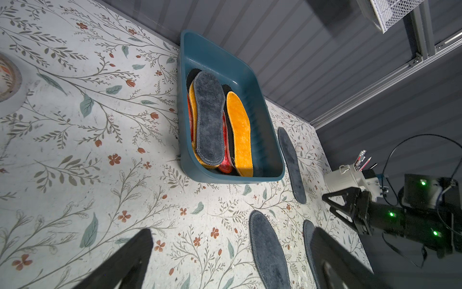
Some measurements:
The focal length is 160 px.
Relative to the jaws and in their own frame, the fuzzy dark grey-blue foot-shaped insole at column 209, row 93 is 4.8 centimeters to the left, 1.8 centimeters up and 31.5 centimeters forward.
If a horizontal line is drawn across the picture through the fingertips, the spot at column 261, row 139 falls above it.
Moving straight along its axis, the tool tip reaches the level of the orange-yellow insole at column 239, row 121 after 32.8 centimeters.
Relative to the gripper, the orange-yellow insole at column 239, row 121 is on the right.
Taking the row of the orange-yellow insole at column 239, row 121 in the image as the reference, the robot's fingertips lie below it.
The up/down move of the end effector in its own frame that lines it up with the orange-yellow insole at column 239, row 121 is 5.0 centimeters down.
